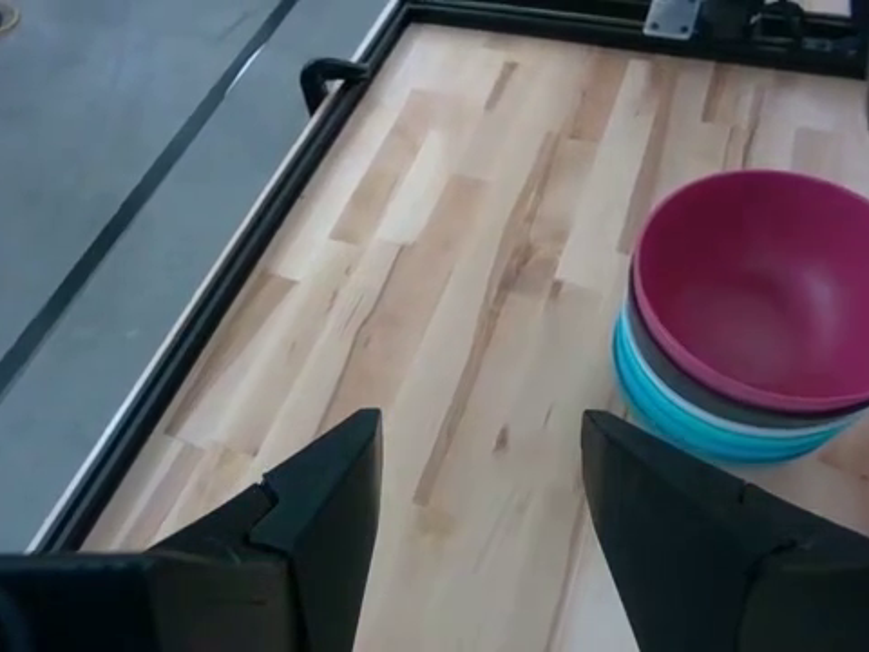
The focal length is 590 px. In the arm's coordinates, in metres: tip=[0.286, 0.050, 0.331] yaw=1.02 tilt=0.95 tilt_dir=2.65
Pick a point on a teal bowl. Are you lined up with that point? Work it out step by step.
Teal bowl: pixel (659, 388)
Spot straight below the gripper: (490, 645)
Gap right in the image ~ 0.104 m
Gap up in the image ~ 0.117 m
Image right, in the arm's axes = (cos(yaw), sin(yaw)) = (cos(1.02), sin(1.02)) = (0.523, 0.852)
Image up, in the arm's axes = (-sin(yaw), cos(yaw)) = (-0.852, 0.523)
Move = gap right * image right + gap up * image up = 0.104 * (0.523, 0.852) + 0.117 * (-0.852, 0.523) = (-0.045, 0.150) m
Goal = tip + move = (0.286, 0.050) + (-0.045, 0.150) = (0.241, 0.200) m
Distance to move = sqrt((-0.045)**2 + 0.150**2) = 0.157 m
Lined up (within 0.02 m)? 0.157 >= 0.02, so no
